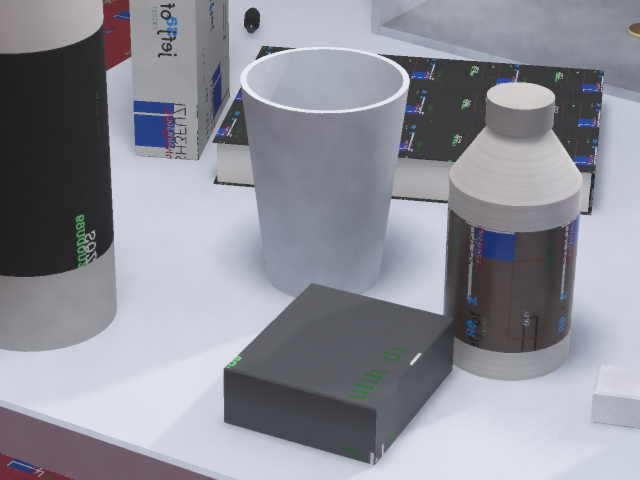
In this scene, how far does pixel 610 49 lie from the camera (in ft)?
3.961

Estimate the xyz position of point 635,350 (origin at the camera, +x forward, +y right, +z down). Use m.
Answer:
(0.892, 0.149, 0.052)

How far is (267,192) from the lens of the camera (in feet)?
2.985

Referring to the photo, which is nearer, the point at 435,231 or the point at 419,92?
the point at 435,231

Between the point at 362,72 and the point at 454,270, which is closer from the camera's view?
the point at 454,270

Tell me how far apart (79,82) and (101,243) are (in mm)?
85

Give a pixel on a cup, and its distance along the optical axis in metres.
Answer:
(323, 162), 0.885 metres

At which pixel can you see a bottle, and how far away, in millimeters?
(512, 240), 833 millimeters

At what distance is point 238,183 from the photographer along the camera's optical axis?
41.08 inches

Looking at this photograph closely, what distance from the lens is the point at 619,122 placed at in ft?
3.684

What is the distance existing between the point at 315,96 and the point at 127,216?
132 millimetres

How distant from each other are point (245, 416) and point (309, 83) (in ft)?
0.647

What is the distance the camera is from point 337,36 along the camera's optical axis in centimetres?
124.1

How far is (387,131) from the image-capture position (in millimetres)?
891

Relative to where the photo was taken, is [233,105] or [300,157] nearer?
[300,157]

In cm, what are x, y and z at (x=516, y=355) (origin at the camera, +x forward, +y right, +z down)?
(86.0, 8.9, 5.3)

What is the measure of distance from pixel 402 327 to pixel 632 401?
0.107 m

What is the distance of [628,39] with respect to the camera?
1.223 metres

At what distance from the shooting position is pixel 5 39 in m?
0.813
